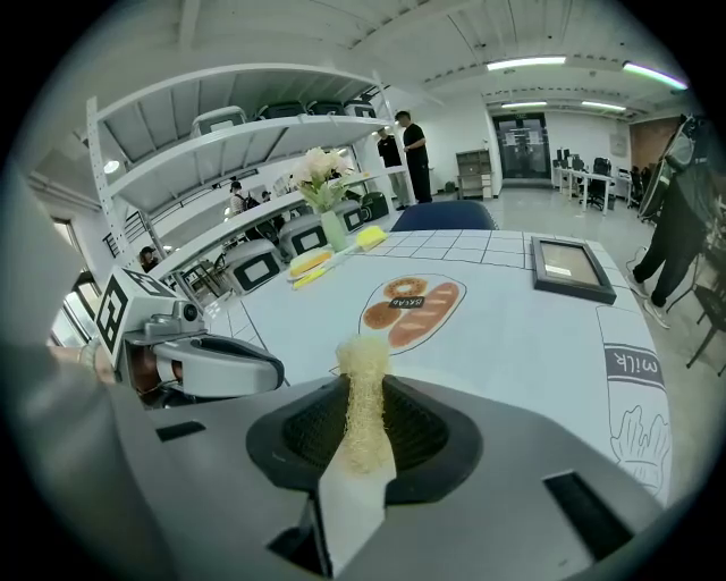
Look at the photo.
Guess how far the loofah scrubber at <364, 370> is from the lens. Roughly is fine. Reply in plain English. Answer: Estimated at 102 millimeters.
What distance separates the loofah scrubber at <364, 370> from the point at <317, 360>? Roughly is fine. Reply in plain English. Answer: Roughly 115 millimeters.
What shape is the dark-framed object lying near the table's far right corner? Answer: It is rectangular.
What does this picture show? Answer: A fisheye view from a gripper holding a pale, fibrous object over a white table with printed drawings, with shelves and people in a large room behind it.
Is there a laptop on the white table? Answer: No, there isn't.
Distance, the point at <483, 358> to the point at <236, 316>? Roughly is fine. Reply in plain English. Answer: About 514 millimeters.
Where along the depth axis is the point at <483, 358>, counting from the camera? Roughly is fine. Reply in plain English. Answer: 132 millimeters, roughly.
